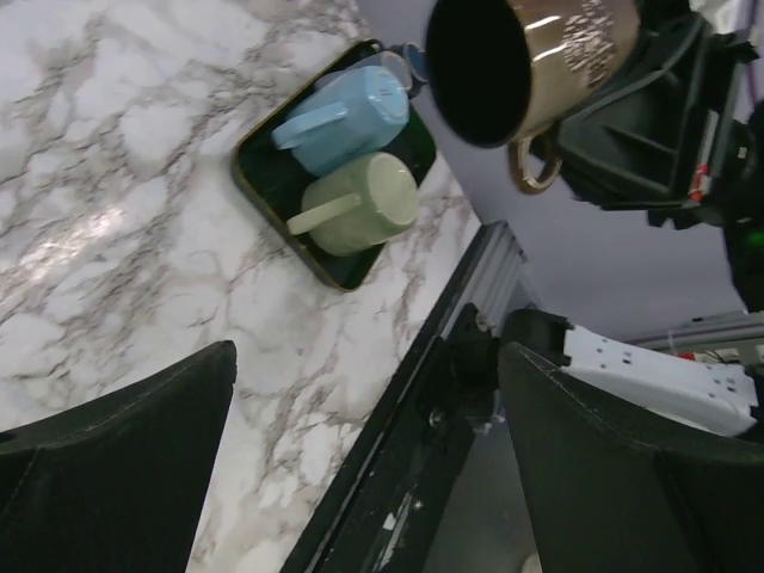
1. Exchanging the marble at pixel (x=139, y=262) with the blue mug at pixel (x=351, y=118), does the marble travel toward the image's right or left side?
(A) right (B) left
A
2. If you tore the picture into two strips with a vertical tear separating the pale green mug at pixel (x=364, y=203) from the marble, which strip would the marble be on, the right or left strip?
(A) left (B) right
A
